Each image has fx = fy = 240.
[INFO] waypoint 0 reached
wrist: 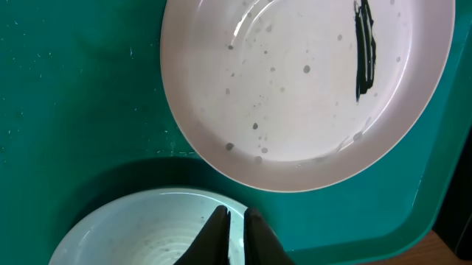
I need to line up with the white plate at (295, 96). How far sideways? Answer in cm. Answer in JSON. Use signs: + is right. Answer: {"right_cm": 4.2}
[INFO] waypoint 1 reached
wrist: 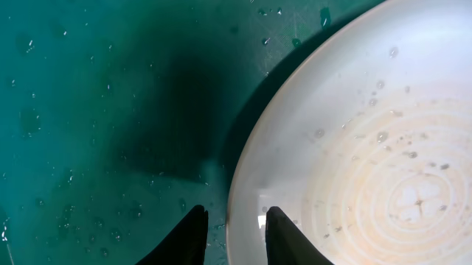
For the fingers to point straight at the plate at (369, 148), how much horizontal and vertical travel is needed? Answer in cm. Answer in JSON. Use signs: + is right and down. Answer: {"right_cm": 5.7, "down_cm": -2.2}
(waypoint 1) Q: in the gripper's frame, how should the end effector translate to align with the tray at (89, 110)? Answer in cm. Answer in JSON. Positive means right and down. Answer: {"right_cm": -6.3, "down_cm": -3.6}
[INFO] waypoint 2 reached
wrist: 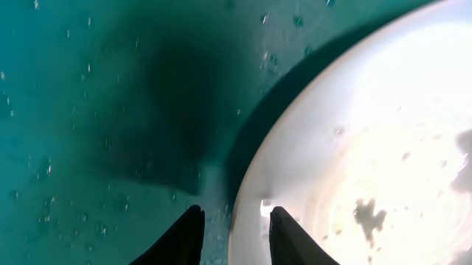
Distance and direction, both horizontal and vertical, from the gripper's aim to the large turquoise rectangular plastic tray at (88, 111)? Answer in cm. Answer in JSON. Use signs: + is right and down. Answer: {"right_cm": -5.8, "down_cm": -3.9}
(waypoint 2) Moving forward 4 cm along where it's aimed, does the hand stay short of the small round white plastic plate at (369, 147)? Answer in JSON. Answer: {"value": false}
